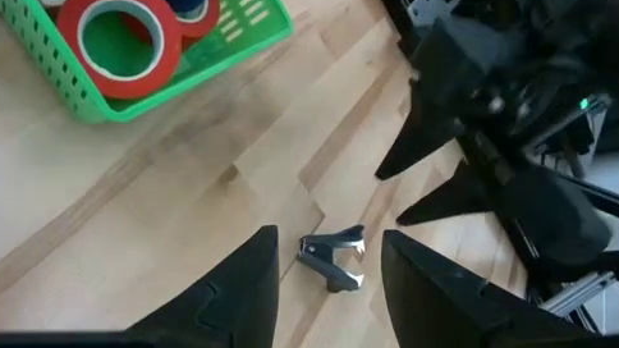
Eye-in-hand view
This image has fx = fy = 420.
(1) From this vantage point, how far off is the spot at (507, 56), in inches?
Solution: Maybe 9.6 inches.
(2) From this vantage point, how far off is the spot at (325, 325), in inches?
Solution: Maybe 13.7 inches.
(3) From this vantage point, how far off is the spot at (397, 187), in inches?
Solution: Maybe 18.2 inches.
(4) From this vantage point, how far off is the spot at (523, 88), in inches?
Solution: Maybe 9.6 inches.
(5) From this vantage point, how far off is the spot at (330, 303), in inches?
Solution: Maybe 14.1 inches.
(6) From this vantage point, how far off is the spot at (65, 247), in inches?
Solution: Maybe 9.3 inches.
